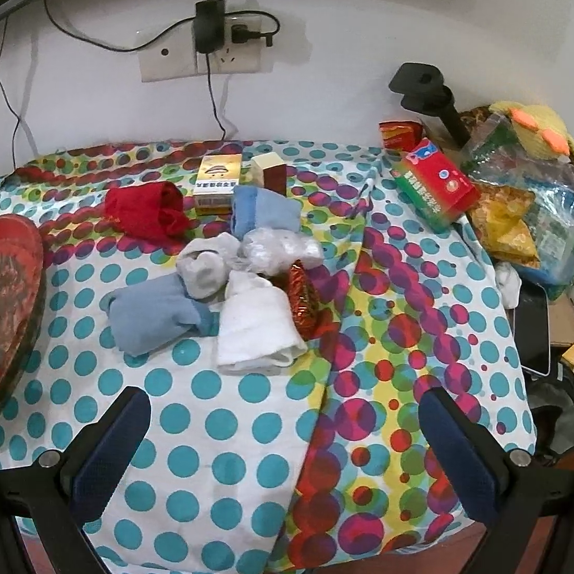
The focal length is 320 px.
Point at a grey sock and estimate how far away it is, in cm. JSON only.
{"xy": [203, 269], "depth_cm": 25.8}
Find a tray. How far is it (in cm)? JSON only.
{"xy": [26, 256], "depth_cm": 30.8}
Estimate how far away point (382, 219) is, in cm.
35.9
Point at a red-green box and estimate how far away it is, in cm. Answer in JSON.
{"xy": [435, 188], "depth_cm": 33.5}
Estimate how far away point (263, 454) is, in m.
0.206
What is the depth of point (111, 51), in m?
0.301
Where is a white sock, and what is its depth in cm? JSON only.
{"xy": [255, 329], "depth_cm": 22.5}
